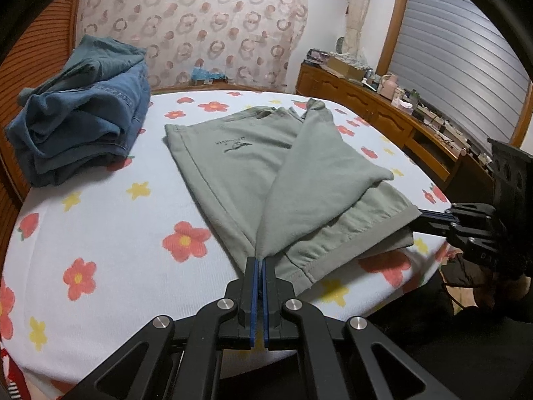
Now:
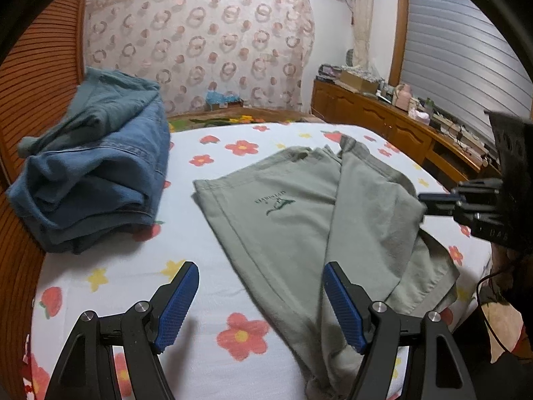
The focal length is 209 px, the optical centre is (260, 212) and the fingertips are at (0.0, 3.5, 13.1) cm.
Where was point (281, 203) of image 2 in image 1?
[239, 145]
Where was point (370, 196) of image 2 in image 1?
[326, 146]
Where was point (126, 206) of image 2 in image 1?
[105, 137]
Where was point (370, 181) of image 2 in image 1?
[328, 135]
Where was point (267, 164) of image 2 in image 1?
[232, 118]
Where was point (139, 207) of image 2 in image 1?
[116, 139]
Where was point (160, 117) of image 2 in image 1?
[143, 75]
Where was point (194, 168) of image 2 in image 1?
[168, 120]
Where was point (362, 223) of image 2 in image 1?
[315, 164]
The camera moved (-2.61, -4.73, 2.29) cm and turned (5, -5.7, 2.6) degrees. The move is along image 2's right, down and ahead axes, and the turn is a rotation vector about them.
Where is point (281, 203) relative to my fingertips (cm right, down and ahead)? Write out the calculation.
Same point in image 1: (239, 145)
Lens distortion: too large to triangulate
Estimated depth ≈ 21.3 cm
Right of the camera = (x - centre x) × depth / focal length = (281 - 260) × 21.3 / 209 = 2.1 cm
Down from the camera = (y - centre y) × depth / focal length = (203 - 212) × 21.3 / 209 = -0.9 cm
From the fingertips = (right, down, depth) - fingertips = (2.1, -0.9, 21.3) - (0.0, 3.5, 13.1) = (2.1, -4.4, 8.2) cm
Between the fingers? no
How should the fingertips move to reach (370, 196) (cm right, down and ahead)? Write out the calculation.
Same point in image 1: (326, 146)
Lens distortion: too large to triangulate
Estimated depth ≈ 20.4 cm
Right of the camera ≈ 12.0 cm
Down from the camera ≈ -1.7 cm
From the fingertips = (right, down, depth) - fingertips = (12.0, -1.7, 20.4) - (0.0, 3.5, 13.1) = (12.0, -5.2, 7.3) cm
Between the fingers? no
